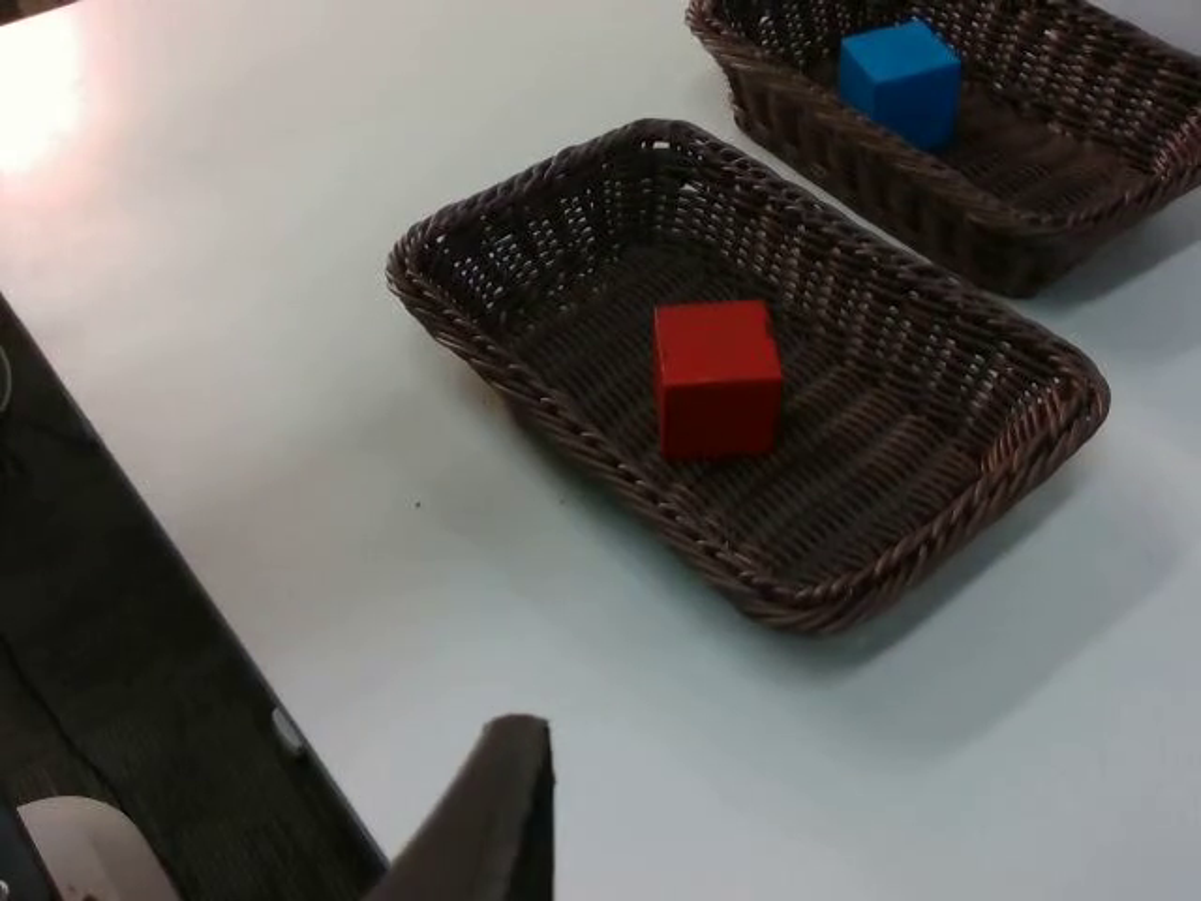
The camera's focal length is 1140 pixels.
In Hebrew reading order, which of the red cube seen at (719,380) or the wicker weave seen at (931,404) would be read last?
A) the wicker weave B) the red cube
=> B
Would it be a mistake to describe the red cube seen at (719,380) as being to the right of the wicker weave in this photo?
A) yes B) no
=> A
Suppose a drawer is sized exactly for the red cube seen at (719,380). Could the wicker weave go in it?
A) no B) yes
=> A
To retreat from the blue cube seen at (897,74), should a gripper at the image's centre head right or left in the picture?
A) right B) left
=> B
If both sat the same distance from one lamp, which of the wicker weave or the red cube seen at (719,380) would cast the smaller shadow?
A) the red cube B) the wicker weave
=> A
